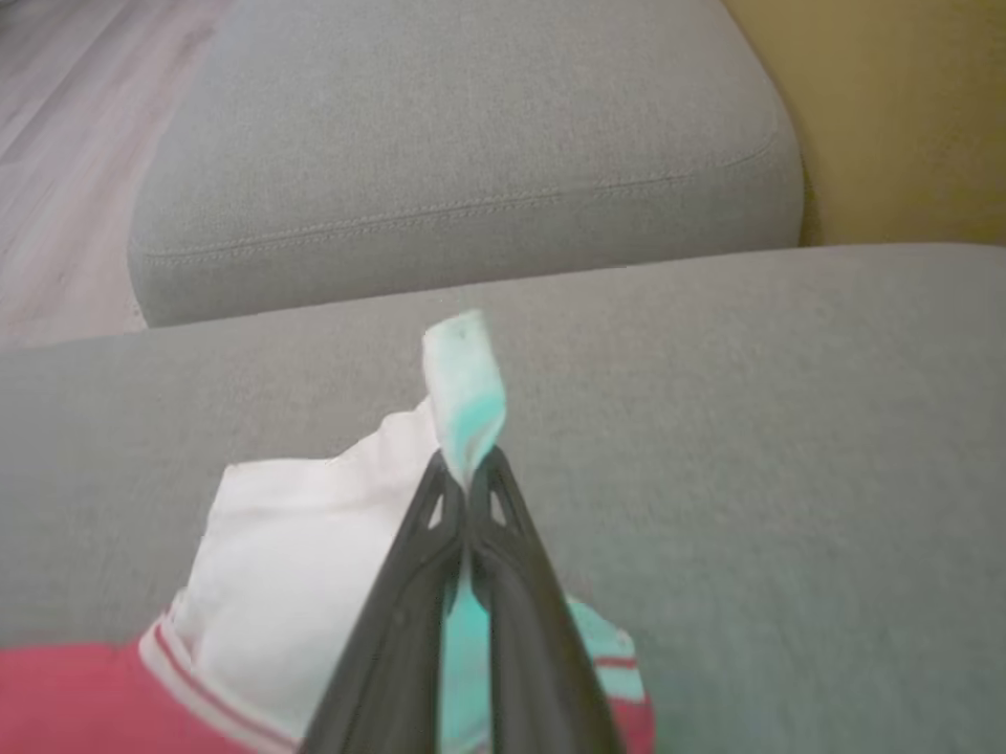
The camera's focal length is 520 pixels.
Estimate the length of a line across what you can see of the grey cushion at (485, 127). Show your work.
Real span ≈ 53.4 cm
Edge pixels: (150, 169), (776, 91)
Span in the image = √((776 − 150)² + (169 − 91)²) = 631 px
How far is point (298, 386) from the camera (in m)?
0.262
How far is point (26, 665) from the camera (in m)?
0.180
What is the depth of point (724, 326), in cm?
24.0
